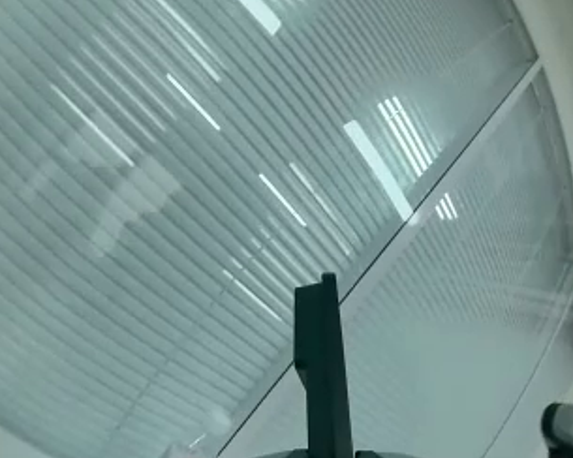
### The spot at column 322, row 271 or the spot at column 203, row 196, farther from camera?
The spot at column 322, row 271.

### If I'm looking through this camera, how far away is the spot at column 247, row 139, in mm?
425 mm.

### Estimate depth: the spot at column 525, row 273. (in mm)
765 mm.

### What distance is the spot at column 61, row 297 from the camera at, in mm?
324 mm.

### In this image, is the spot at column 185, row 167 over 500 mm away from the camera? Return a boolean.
False

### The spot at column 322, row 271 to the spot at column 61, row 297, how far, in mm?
389 mm.

